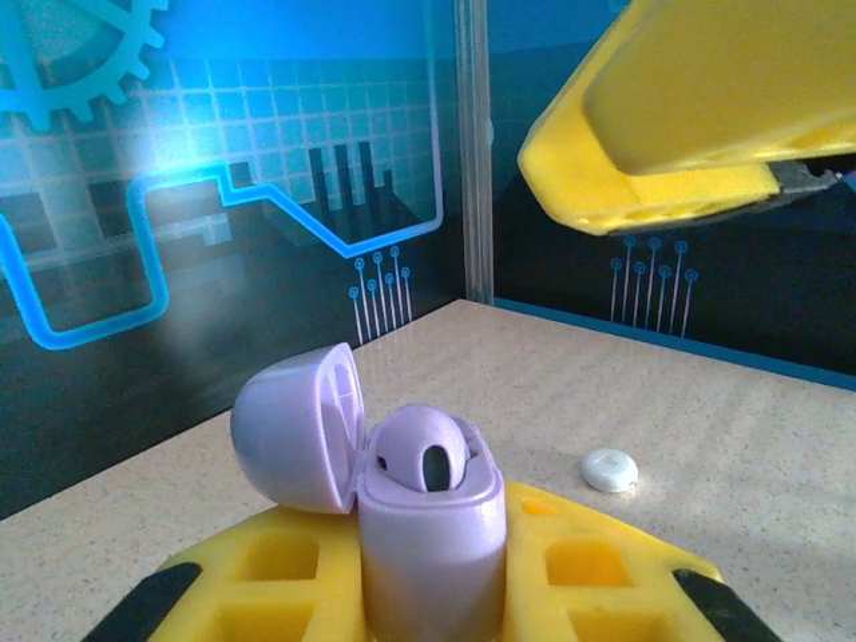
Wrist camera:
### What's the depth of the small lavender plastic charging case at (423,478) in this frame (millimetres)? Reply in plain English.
Measured from the camera, the small lavender plastic charging case at (423,478) is 67mm away.

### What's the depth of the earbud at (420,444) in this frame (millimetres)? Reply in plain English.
Measured from the camera, the earbud at (420,444) is 68mm away.

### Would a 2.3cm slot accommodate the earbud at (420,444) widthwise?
Yep.

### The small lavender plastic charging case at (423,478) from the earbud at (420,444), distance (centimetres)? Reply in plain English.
Straight-line distance, the small lavender plastic charging case at (423,478) to the earbud at (420,444): 0.4cm.

